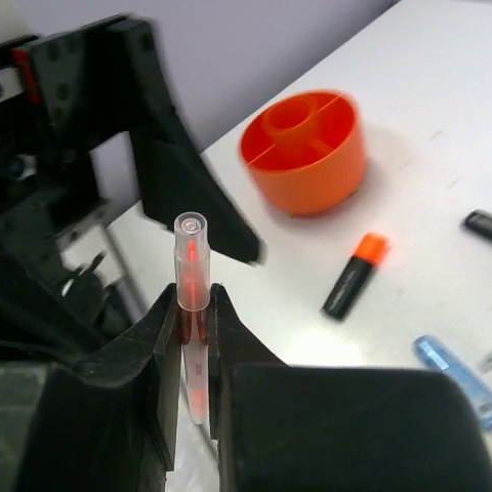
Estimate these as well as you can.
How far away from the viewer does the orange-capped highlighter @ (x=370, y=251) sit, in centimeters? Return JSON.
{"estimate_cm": 43.7}
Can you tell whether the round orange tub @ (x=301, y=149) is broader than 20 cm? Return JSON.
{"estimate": false}
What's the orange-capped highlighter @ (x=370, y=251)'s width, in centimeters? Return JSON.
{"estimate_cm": 2.5}
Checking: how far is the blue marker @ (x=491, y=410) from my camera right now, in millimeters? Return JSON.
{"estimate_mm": 308}
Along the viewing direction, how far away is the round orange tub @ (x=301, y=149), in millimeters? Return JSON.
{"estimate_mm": 475}
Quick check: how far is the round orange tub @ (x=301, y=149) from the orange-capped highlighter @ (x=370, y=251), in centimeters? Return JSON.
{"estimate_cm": 14.3}
